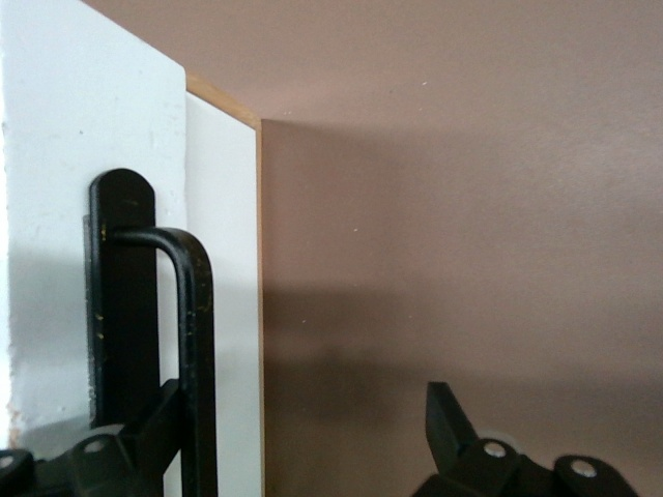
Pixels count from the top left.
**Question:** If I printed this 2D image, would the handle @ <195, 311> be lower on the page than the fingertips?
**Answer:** No.

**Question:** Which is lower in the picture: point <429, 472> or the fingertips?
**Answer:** Point <429, 472> is lower in the picture.

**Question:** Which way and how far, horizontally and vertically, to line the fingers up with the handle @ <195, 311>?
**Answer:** 0.036 metres left and 0.045 metres up should do it.

